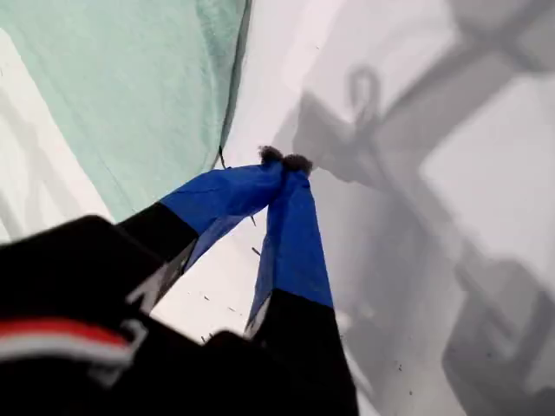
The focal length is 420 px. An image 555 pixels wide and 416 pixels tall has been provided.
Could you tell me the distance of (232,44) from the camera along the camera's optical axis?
0.655 feet

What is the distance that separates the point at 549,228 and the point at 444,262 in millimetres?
39

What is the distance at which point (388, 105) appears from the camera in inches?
6.23

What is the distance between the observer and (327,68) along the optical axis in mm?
171

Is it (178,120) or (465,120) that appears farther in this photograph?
(178,120)

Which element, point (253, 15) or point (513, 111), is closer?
point (513, 111)

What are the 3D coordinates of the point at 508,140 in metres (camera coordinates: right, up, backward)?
(0.073, 0.021, -0.134)

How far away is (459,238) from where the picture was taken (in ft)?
0.515

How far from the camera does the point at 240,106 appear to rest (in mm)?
215

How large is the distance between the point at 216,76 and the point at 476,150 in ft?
0.415

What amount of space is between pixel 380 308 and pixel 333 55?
4.42 inches

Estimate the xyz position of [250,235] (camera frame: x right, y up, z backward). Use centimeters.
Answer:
(-1.5, -1.6, -25.0)

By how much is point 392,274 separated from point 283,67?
0.102 m

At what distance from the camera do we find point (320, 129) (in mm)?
184

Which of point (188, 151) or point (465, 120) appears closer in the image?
point (465, 120)

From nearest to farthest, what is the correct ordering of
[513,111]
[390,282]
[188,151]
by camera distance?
[513,111]
[390,282]
[188,151]

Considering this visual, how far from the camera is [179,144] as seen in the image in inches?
10.32

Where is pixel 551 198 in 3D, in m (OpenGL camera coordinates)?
(0.084, 0.003, -0.131)

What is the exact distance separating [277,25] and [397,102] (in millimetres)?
64

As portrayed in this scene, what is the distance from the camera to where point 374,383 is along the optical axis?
8.37 inches

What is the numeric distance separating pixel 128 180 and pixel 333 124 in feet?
0.690

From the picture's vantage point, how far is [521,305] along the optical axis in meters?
0.150

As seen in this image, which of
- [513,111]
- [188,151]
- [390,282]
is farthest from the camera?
[188,151]
